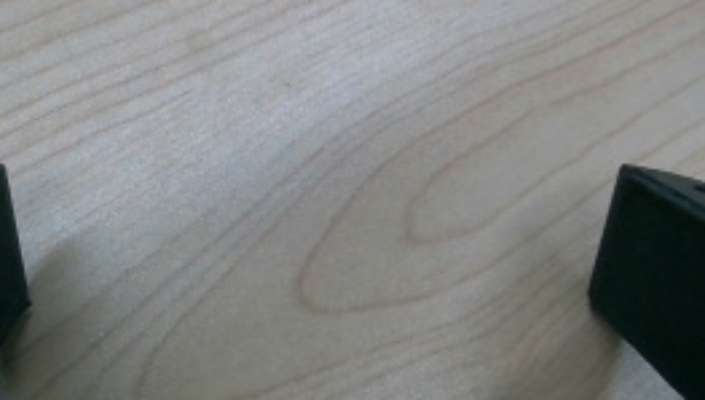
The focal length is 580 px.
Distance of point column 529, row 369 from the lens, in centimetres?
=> 9.5 cm
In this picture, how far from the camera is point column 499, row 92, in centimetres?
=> 11.4 cm
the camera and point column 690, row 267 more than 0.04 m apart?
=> yes
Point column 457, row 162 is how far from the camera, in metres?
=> 0.107 m
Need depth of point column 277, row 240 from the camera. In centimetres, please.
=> 9.6 cm
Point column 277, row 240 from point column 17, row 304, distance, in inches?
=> 1.6 in
